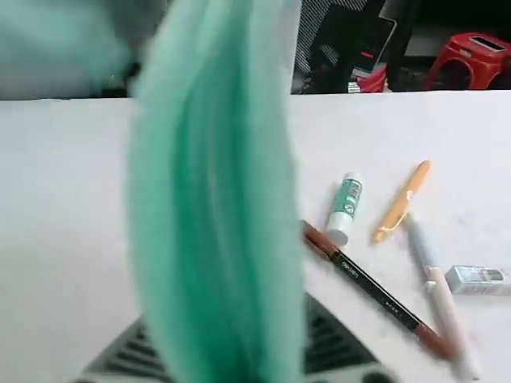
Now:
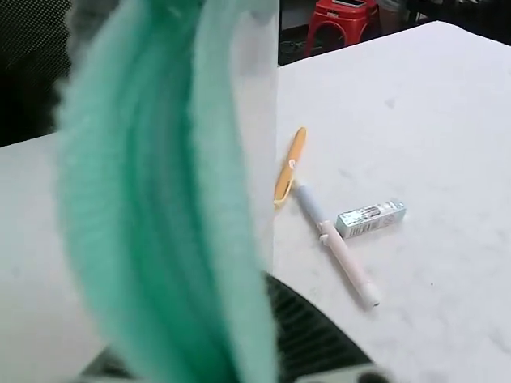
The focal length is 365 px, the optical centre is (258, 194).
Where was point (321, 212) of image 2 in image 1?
[432, 256]
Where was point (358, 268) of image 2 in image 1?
[464, 331]
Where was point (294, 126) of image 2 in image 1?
[417, 156]
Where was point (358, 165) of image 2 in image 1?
[482, 219]
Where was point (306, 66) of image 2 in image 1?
[442, 98]
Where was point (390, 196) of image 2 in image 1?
out of view
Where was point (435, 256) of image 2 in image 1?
out of view
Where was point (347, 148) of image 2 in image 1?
[472, 196]
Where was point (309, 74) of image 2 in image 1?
[444, 107]
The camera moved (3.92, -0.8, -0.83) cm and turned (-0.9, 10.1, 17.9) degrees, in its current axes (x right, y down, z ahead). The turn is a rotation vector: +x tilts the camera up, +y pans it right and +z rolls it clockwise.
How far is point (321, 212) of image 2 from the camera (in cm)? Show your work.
In image 1: (432, 256)
Lens distortion: small
With the camera's turn undone = (432, 256) rotated by (0.9, -10.1, -17.9) degrees = (368, 203)
Shift in x = 368 - 321 = 47 px
Pixels from centre = 368 - 258 = 110 px
Depth = (focal length * move right - pixels from centre * move ahead) / shift = (365 * 3.92 - 110 * (-0.83)) / 47 = (1430.8 - (-91.3)) / 47 = 1522.1 / 47 = 32.4 cm
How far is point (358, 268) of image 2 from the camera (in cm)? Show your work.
In image 1: (464, 331)
Lens distortion: small
With the camera's turn undone = (464, 331) rotated by (0.9, -10.1, -17.9) degrees = (414, 259)
Shift in x = 414 - 358 = 56 px
Pixels from centre = 414 - 258 = 156 px
Depth = (focal length * move right - pixels from centre * move ahead) / shift = (365 * 3.92 - 156 * (-0.83)) / 56 = (1430.8 - (-129.48)) / 56 = 1560.28 / 56 = 27.9 cm
